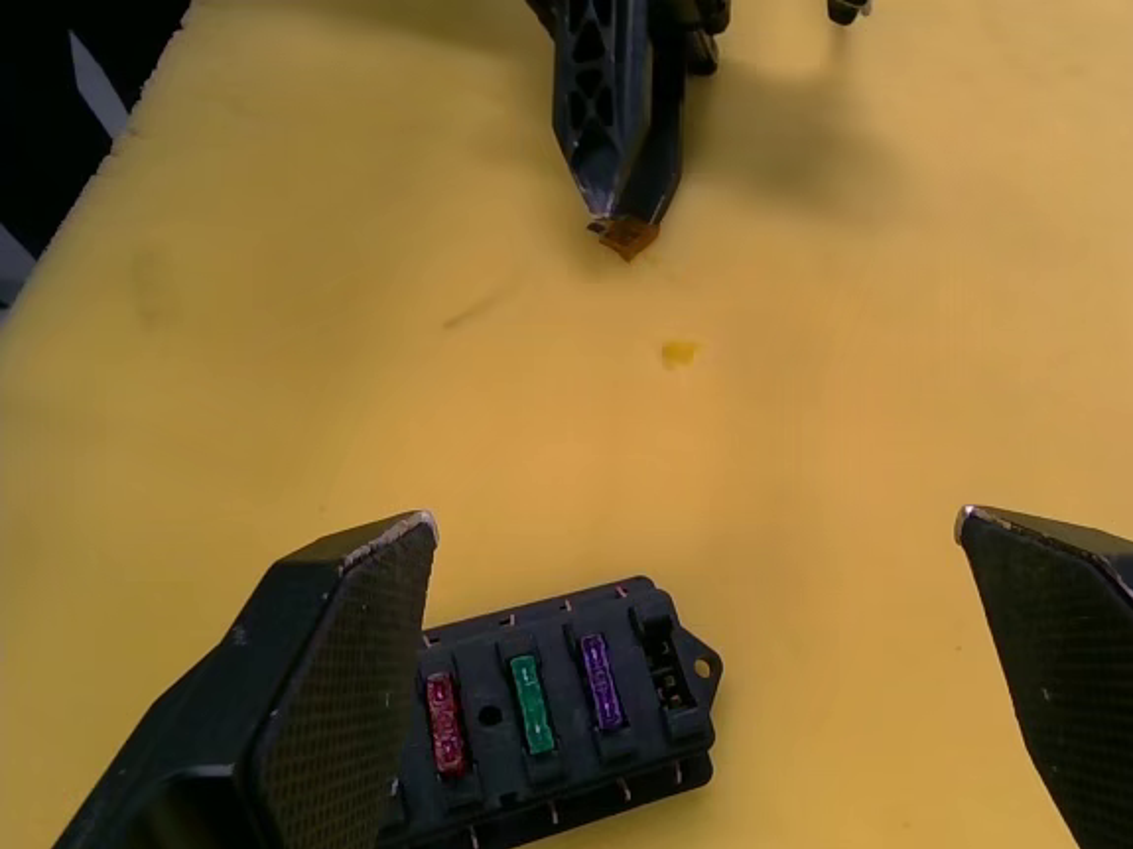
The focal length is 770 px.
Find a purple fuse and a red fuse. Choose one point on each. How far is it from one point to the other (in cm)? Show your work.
Purple fuse: at (594, 645), depth ≈ 16.1 cm
Red fuse: at (440, 688), depth ≈ 15.3 cm
Offset across the image ≈ 3.1 cm
Depth offset = 16.1 - 15.3 = 0.8 cm
Distance = √(offset across the image² + depth offset²) = √(3.1² + 0.8²) = 3.2 cm
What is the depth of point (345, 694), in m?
0.072
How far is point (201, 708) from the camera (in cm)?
6.0
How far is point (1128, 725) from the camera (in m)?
0.070
